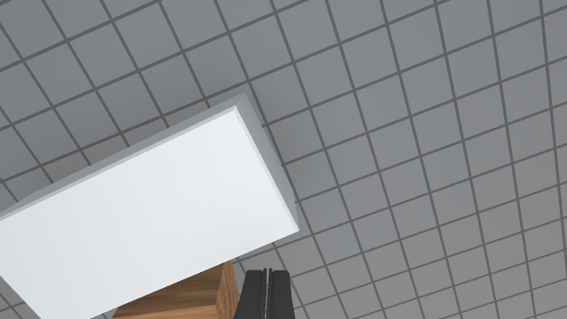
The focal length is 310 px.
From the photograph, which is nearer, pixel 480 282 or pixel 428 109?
pixel 428 109

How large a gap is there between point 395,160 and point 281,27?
8.6cm

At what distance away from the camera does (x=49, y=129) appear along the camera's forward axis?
14.7cm

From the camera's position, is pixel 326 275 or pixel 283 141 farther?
pixel 326 275

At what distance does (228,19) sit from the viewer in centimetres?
13.5

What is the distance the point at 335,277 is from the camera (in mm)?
181

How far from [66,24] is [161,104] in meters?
0.049

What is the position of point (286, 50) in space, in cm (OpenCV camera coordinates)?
(0.1, -4.9, 13.9)

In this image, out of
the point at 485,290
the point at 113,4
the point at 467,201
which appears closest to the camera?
the point at 113,4

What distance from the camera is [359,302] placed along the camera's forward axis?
188 millimetres

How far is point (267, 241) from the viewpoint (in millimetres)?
123

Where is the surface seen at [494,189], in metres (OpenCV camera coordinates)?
(0.113, 0.016, 0.166)

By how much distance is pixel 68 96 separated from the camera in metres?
0.142

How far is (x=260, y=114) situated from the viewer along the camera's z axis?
149 mm

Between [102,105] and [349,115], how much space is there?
0.116 metres

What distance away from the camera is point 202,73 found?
0.141 metres

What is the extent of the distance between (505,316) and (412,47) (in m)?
0.179
